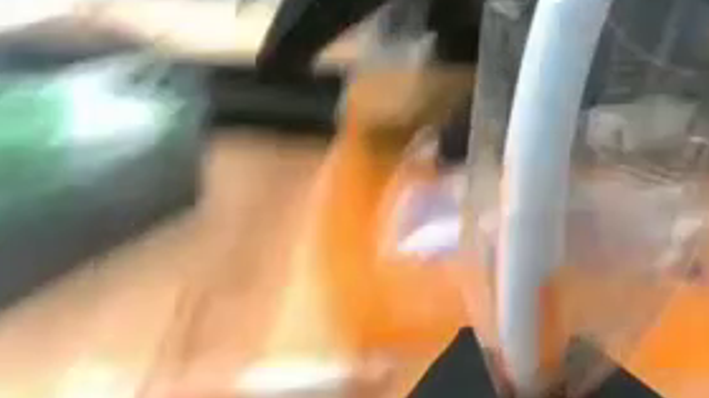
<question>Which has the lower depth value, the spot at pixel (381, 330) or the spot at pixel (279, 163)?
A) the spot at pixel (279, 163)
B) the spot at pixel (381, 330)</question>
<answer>B</answer>
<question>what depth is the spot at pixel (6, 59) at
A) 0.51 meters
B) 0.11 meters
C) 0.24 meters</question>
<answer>A</answer>
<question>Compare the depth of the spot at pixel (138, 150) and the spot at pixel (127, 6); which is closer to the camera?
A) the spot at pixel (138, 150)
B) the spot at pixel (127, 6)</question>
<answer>A</answer>
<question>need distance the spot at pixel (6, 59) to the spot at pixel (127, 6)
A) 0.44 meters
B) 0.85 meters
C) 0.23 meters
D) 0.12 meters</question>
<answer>C</answer>
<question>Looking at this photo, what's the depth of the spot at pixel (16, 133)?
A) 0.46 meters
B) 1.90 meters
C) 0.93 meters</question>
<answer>A</answer>
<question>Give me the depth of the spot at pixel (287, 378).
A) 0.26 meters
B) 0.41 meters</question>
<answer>B</answer>
